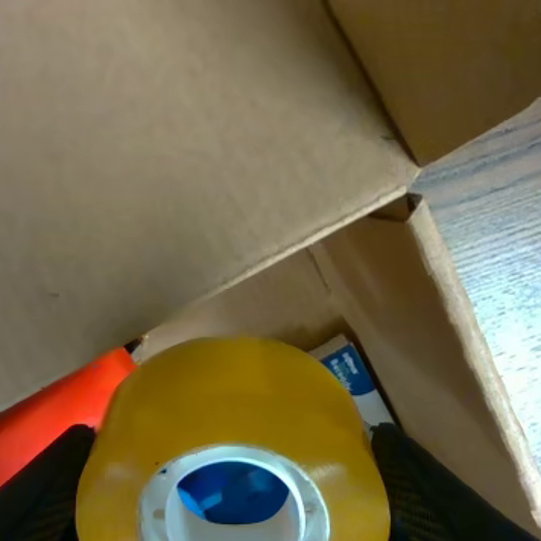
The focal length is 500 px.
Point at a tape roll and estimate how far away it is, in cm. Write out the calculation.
Pixel: (230, 395)
Edges: (94, 442), (368, 442)
Size in pixels = 368 - 94 = 274 px
Actual size ≈ 4.3 cm
Distance = focal length × actual size / size in pixels = 500 × 4.3 / 274 = 7.8 cm
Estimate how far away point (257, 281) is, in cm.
18.8
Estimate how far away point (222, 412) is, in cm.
7.3
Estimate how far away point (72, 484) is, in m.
0.077
